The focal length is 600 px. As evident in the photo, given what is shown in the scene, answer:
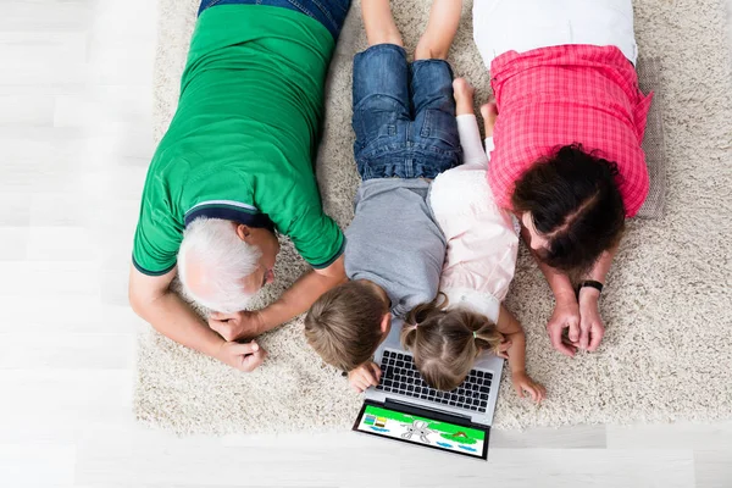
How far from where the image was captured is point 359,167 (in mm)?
1283

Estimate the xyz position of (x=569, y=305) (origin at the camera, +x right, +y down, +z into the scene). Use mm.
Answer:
(408, 124, 1202)

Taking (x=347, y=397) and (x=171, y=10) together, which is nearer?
(x=347, y=397)

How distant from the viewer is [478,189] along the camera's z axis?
1.11 metres

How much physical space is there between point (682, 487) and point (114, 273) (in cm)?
126

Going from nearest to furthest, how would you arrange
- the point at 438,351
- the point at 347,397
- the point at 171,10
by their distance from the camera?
the point at 438,351, the point at 347,397, the point at 171,10

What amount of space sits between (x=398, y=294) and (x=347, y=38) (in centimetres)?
66

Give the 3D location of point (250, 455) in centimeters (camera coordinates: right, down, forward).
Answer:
(-24, 43, 123)

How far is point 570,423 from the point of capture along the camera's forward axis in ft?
3.89

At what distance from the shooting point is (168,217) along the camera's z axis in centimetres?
106

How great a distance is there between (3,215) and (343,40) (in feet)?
2.90

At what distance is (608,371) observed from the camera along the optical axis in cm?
120

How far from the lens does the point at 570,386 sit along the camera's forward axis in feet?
3.92

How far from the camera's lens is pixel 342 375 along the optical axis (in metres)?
1.23

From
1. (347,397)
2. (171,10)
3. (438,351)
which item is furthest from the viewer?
(171,10)

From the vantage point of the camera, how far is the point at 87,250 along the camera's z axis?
1351 millimetres

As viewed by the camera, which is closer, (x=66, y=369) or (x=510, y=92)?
(x=510, y=92)

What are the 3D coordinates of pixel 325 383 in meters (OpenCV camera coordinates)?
(-0.08, 0.29, 1.24)

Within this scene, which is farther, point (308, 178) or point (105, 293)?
point (105, 293)

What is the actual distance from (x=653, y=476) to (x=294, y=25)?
1.14 m

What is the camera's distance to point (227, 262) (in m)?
0.96

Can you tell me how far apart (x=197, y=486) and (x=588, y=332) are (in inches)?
33.6

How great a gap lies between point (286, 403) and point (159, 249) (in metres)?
0.41
